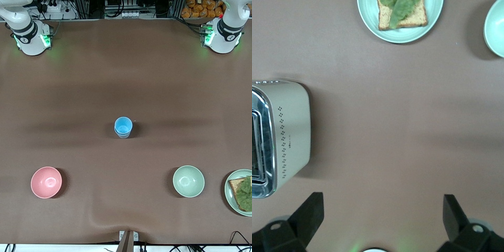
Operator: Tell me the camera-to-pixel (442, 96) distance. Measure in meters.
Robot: It's about 0.524 metres away.
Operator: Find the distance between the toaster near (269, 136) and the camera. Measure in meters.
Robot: 0.428 metres from the camera.
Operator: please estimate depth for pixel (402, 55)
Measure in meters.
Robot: Looks like 0.516 metres.
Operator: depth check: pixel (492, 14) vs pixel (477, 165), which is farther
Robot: Pixel (477, 165) is the farther one.
